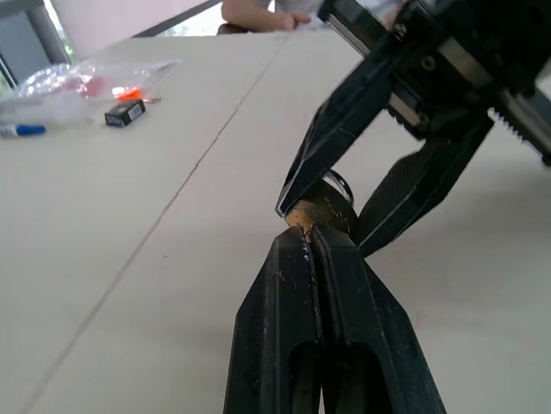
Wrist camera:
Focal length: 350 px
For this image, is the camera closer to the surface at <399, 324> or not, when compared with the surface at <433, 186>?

yes

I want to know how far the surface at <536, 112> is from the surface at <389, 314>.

Roughly 3.7 inches in a straight line.

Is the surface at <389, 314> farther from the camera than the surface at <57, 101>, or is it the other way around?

It would be the surface at <57, 101>.

